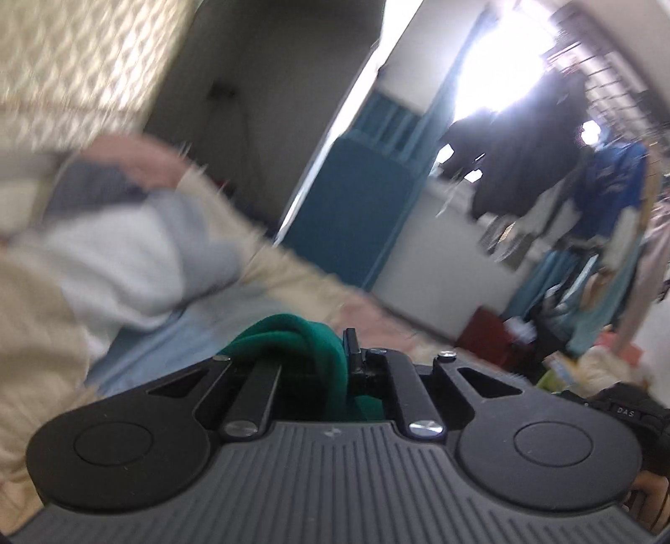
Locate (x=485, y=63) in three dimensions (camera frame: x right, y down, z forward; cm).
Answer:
(105.4, -141.0, 170.8)

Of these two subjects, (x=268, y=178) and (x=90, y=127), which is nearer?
(x=90, y=127)

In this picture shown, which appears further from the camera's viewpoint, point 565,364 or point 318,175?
point 565,364

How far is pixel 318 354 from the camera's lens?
0.10 m

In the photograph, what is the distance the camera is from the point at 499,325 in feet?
6.69

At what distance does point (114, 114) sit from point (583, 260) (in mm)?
2191

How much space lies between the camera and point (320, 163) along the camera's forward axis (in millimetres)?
1210

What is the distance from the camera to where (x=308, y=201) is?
1.21 m

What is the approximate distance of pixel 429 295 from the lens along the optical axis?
2.34 meters

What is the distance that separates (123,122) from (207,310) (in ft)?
2.03

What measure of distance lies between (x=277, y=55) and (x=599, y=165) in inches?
67.63

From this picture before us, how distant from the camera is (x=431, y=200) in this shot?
7.054ft

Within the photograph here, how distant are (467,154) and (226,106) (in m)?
1.20

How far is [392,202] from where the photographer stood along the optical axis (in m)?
1.19

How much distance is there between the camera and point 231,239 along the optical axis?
46.9 cm

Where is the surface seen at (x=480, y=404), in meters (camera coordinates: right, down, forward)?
(0.035, 0.034, 0.065)

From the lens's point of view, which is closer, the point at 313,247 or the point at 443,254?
the point at 313,247

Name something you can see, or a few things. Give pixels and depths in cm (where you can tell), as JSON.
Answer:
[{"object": "dark green garment", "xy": [293, 339]}, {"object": "cream bed cover", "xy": [293, 268], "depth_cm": 60.0}]
